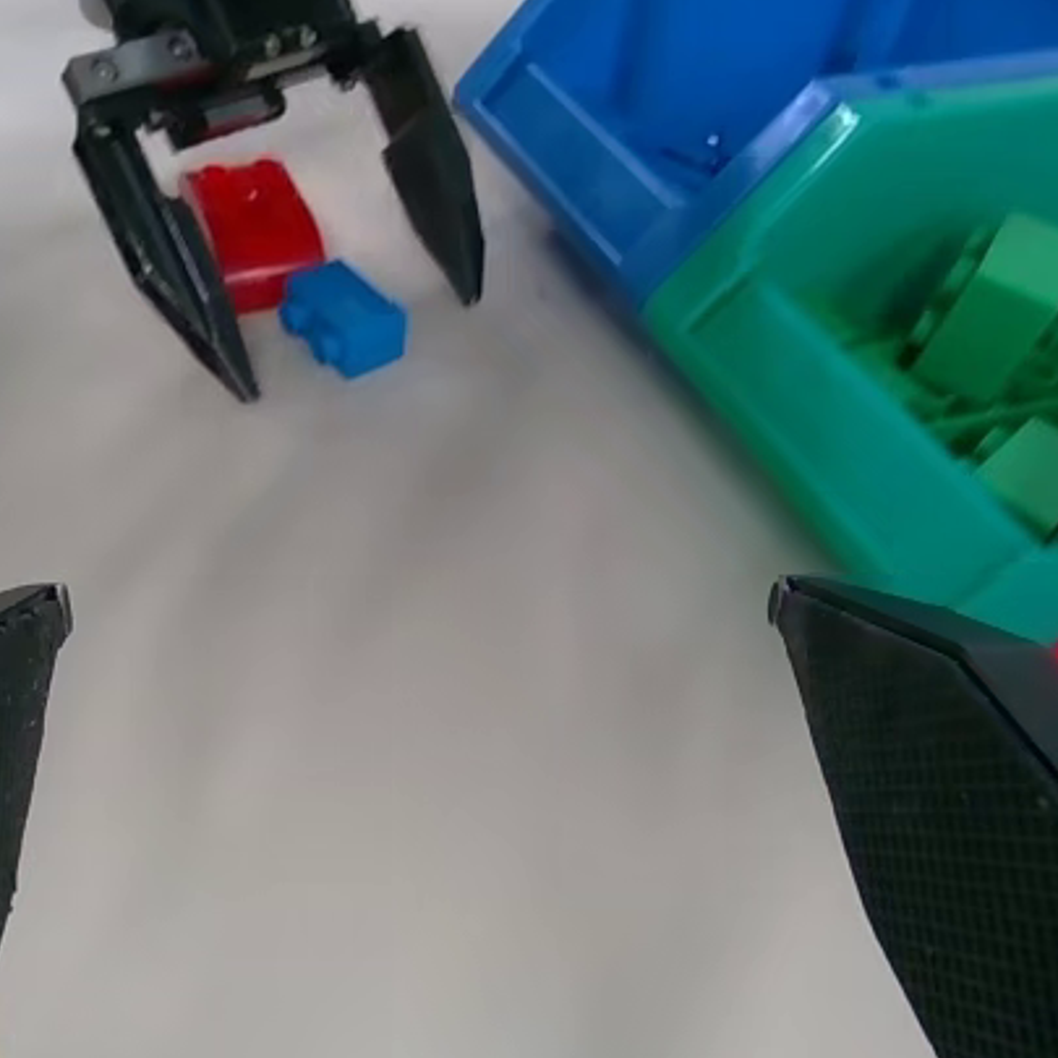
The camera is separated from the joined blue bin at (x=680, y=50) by 13.0 in.
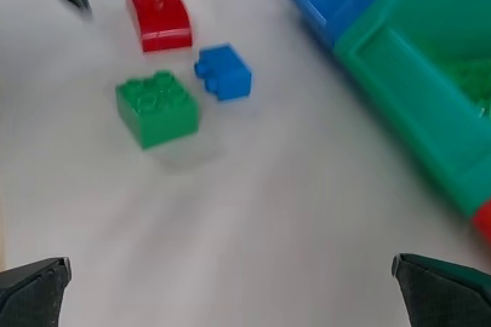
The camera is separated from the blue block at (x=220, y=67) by 10.5 in.
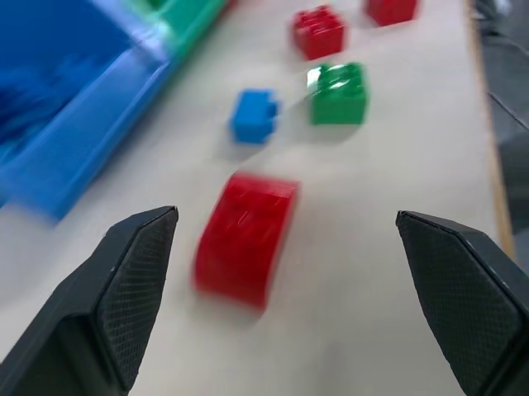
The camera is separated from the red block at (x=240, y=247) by 5.1 in.
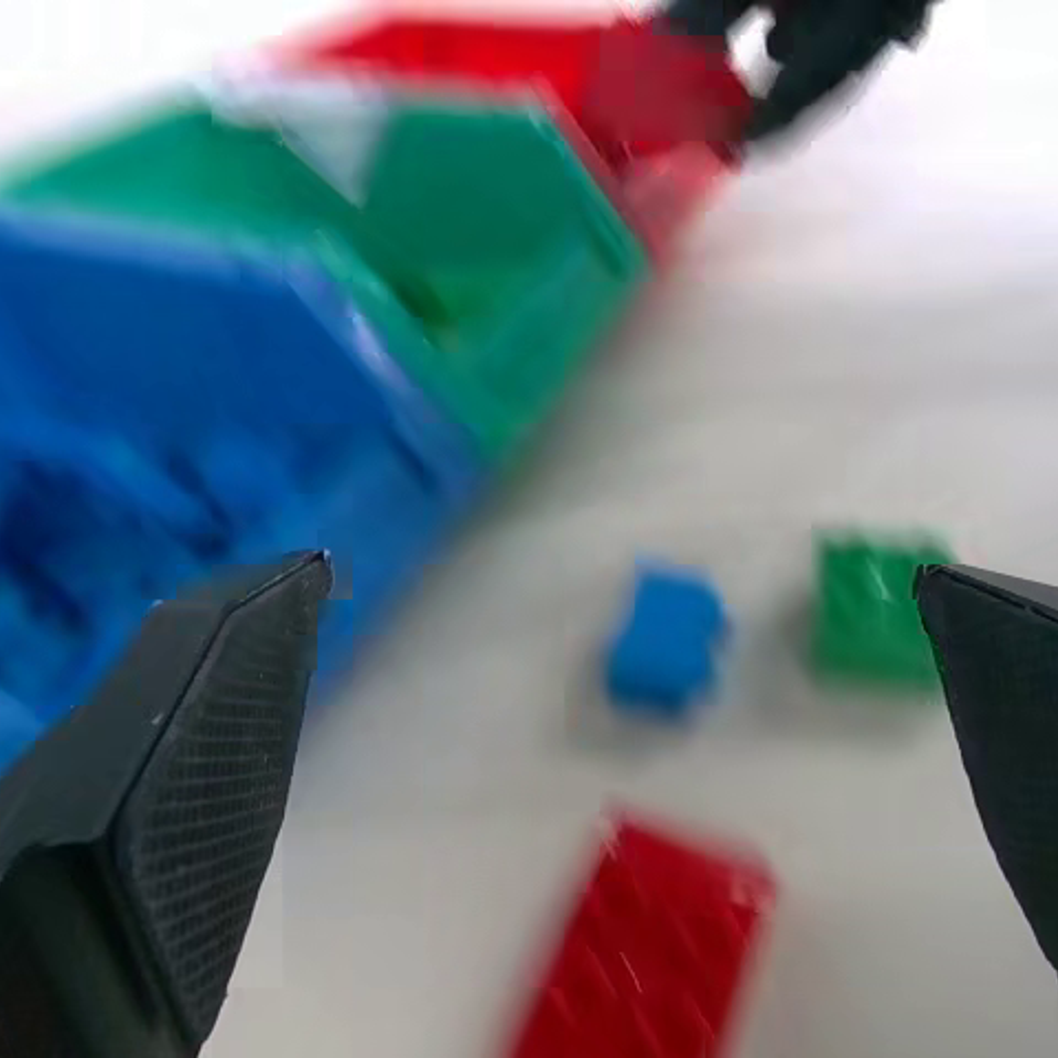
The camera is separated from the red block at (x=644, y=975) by 5.5 in.
